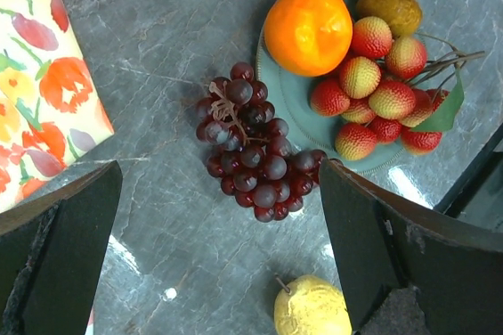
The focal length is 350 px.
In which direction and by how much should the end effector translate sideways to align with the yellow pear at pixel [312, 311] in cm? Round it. right 8 centimeters
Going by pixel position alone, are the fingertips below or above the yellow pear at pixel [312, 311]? above
